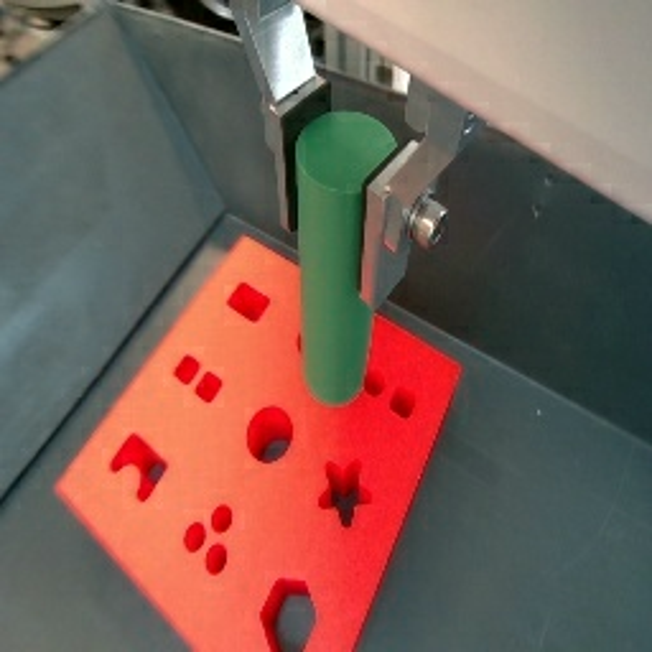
Is distance camera to the spot at pixel x=207, y=77 smaller than 0.9 m?
1: No
2: Yes
2
Please tell me the depth of the spot at pixel x=581, y=311 as seen from the camera.
1: 0.315 m
2: 0.180 m
3: 0.103 m
4: 0.059 m
1
How far is the spot at pixel x=492, y=192 to the spot at pixel x=207, y=77?
1: 0.646 m
2: 1.402 m
3: 0.298 m
4: 3.044 m
3
What's the z-distance of the spot at pixel x=118, y=100 from the camera?
1: 0.427 m
2: 0.136 m
3: 0.241 m
1
Measure the spot at pixel x=581, y=311 to the spot at pixel x=485, y=362, straight line.
1: 0.052 m
2: 0.087 m
3: 0.031 m
4: 0.147 m
2
is the spot at pixel x=289, y=154 nearer to camera compared to the spot at pixel x=485, y=362
1: Yes
2: No
1
I'm checking: the spot at pixel x=110, y=138 further than 0.66 m from the camera?
1: Yes
2: No
2
